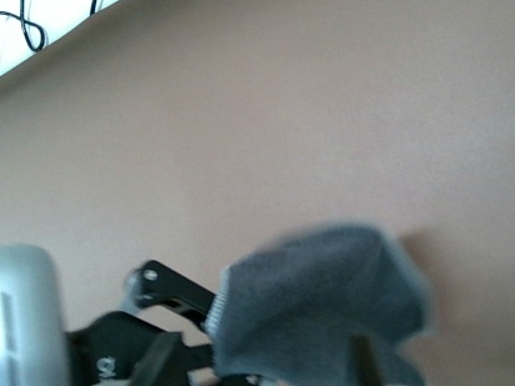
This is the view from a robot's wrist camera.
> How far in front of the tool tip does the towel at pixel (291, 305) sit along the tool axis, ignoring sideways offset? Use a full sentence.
In the pointing direction, the distance still to close between the jaws and the towel at pixel (291, 305) is 0.038 metres.
